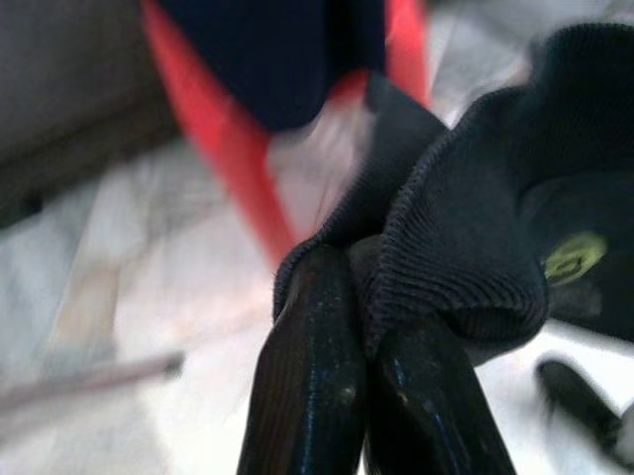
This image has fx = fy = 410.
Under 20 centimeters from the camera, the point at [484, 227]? yes
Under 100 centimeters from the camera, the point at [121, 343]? yes
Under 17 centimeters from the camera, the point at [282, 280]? yes
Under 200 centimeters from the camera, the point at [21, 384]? yes
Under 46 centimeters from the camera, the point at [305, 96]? yes
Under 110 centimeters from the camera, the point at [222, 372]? yes
